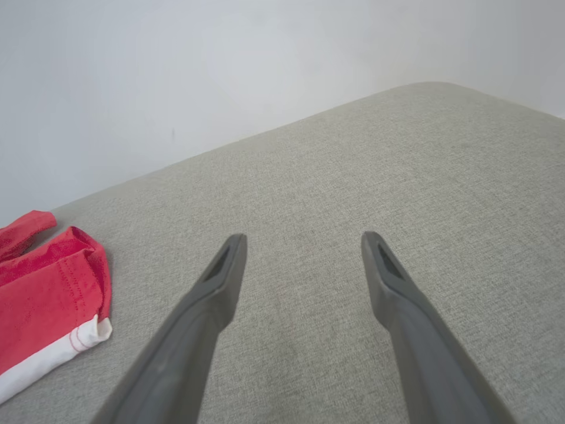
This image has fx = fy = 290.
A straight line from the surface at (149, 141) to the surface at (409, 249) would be five hundred twenty-two millimetres long.
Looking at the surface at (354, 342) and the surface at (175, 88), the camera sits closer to the surface at (354, 342).
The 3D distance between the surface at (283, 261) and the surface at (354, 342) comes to seventy millimetres.
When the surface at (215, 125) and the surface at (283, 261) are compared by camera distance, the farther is the surface at (215, 125).
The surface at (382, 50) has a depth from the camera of five hundred twenty millimetres.
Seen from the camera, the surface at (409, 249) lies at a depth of one hundred seventy-five millimetres.
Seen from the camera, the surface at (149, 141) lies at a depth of five hundred fifty-five millimetres.
